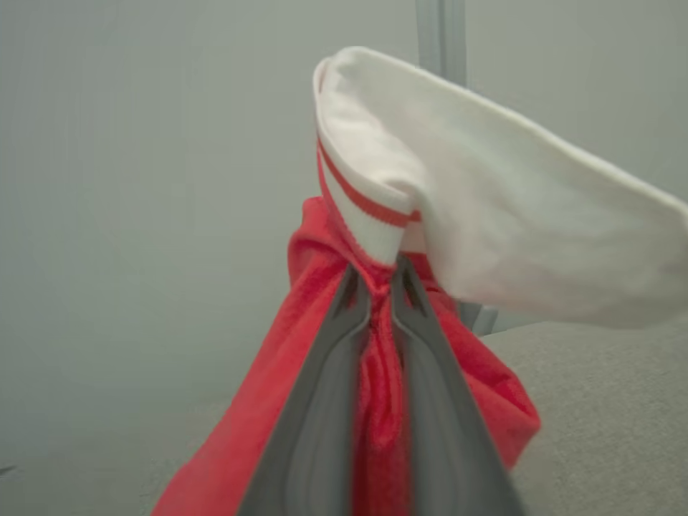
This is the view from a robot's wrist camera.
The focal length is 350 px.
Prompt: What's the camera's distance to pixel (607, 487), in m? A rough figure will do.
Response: 0.20 meters

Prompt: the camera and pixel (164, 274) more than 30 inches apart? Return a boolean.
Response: false

